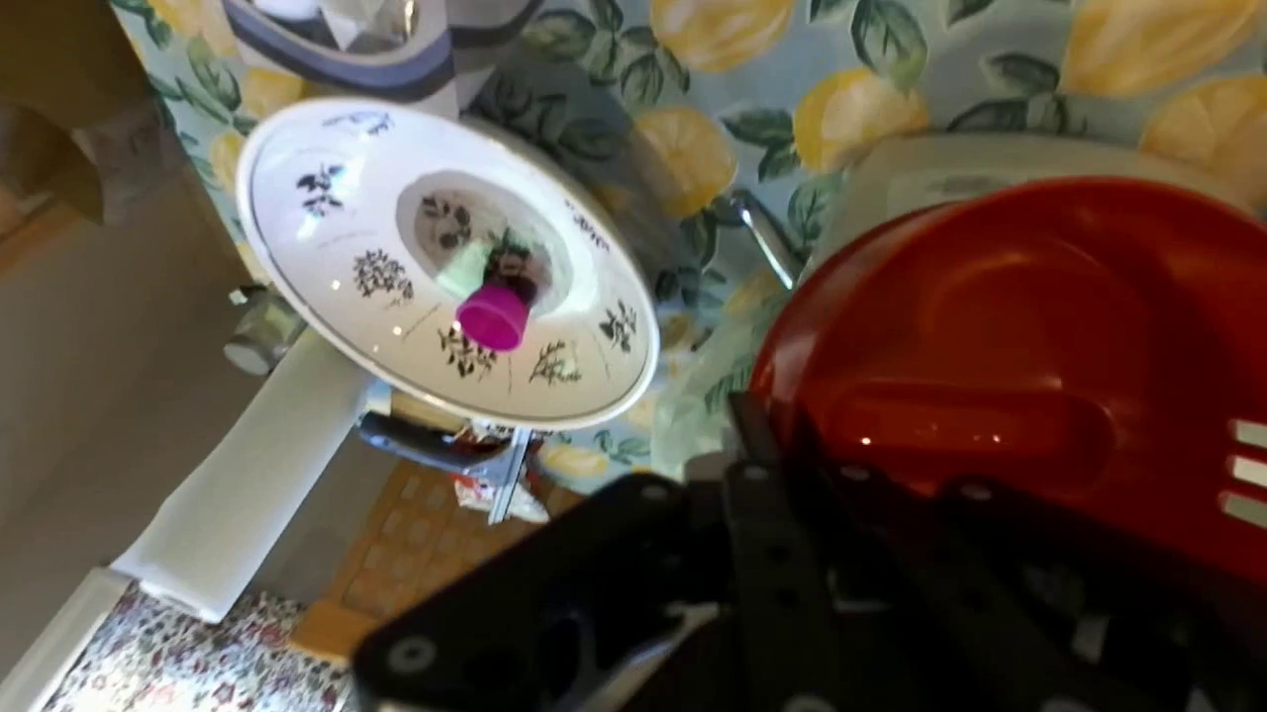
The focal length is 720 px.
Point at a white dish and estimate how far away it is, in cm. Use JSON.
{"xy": [384, 189], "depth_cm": 55.2}
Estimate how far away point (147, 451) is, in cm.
190.0
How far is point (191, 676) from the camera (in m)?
1.640
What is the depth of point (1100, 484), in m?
0.197
